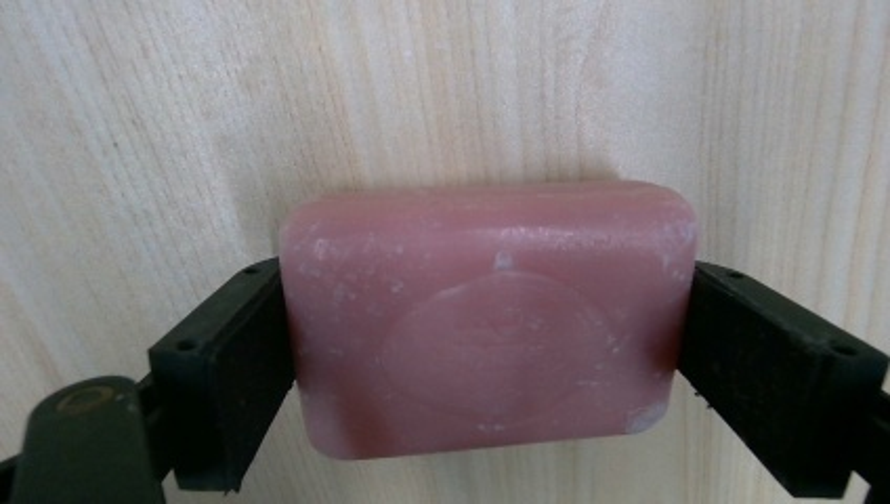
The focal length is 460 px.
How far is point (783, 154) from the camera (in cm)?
10.7
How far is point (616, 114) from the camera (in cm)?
10.0
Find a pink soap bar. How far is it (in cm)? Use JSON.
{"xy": [485, 299], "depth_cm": 7.2}
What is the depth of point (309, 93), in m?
0.093
